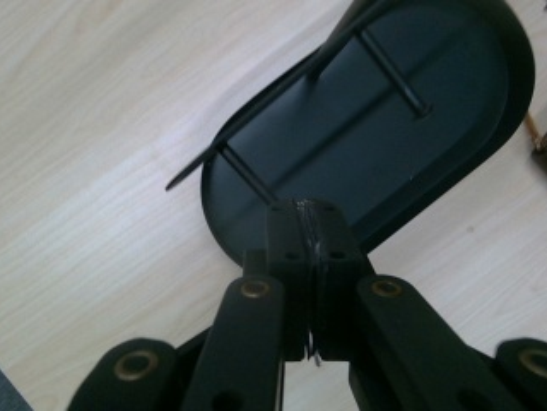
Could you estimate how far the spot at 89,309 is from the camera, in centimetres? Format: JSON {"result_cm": 31.5}
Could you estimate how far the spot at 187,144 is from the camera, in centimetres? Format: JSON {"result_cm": 31.1}
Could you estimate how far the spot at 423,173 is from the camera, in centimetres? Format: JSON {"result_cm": 32.3}
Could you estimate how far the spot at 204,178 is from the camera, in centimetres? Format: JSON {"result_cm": 30.7}
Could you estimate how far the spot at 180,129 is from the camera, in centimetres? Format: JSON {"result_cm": 31.0}
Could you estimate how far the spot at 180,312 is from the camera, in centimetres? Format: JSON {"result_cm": 32.0}
